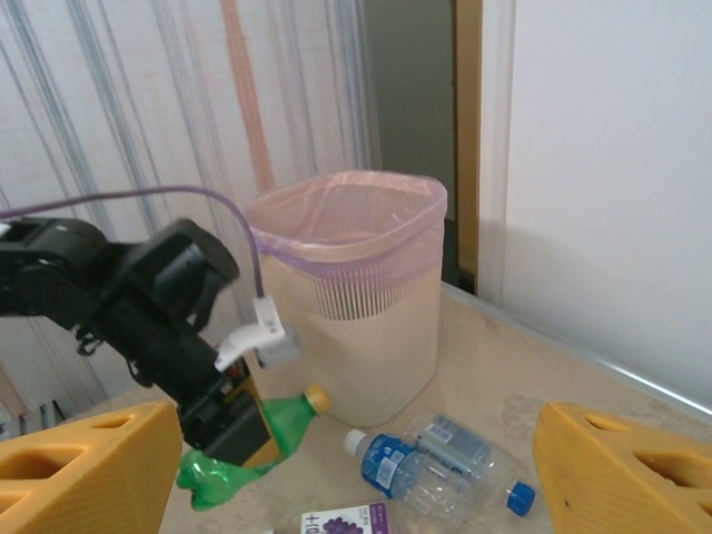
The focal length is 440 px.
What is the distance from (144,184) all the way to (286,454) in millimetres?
537

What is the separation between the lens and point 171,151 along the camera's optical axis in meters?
0.751

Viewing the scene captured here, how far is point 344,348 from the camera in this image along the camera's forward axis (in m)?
0.538

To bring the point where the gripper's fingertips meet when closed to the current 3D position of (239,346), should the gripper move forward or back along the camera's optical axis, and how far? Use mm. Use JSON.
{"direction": "forward", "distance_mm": 297}

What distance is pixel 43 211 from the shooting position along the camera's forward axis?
0.667m

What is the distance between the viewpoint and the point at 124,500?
0.243ft

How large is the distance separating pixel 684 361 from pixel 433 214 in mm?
474

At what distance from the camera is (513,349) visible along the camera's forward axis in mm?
737

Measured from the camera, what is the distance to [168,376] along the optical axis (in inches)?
14.37

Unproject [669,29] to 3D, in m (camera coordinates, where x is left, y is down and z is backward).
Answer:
(-0.385, -0.286, -0.531)

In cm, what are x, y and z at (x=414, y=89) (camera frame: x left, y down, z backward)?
(-35.1, -100.5, -251.4)

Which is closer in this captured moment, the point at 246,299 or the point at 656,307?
the point at 656,307

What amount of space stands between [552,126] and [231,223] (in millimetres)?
595

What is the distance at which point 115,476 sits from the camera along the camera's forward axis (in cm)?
7.1

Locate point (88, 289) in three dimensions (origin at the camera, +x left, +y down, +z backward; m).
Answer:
(0.197, 0.019, -0.324)

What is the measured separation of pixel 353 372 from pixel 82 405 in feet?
1.835

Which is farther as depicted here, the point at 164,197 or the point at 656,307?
the point at 164,197

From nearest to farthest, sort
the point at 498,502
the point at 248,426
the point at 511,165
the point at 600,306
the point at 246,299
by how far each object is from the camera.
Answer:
1. the point at 248,426
2. the point at 498,502
3. the point at 600,306
4. the point at 511,165
5. the point at 246,299

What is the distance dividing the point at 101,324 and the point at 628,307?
2.412 ft

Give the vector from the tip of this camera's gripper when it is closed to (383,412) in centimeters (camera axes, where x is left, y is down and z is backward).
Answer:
(-4.1, 17.2, -51.7)

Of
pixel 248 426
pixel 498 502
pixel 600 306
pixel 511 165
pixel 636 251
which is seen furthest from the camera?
pixel 511 165

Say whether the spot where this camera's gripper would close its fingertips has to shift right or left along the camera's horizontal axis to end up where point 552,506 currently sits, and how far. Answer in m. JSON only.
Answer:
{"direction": "right", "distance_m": 0.039}

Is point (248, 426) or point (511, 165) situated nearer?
point (248, 426)

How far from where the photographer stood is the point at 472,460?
505 millimetres

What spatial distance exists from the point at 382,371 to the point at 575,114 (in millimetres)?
484

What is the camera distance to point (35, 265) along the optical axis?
30.9 centimetres

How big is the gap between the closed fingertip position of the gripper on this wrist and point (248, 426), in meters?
0.317
